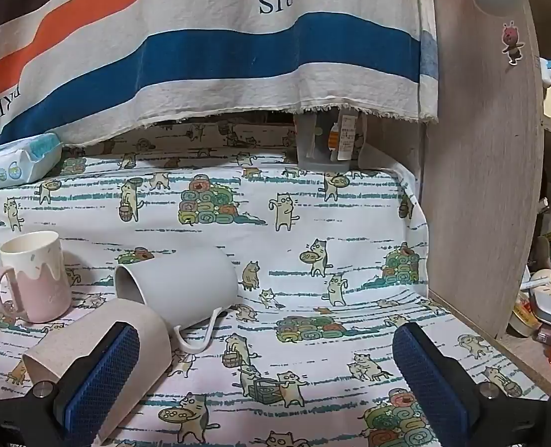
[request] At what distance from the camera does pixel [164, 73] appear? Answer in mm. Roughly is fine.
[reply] Roughly 306 mm
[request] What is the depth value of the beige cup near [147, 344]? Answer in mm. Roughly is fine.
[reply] Roughly 203 mm
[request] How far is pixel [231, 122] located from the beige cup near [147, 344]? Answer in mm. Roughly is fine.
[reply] Roughly 411 mm
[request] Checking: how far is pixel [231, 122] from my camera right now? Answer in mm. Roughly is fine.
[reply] Roughly 514 mm
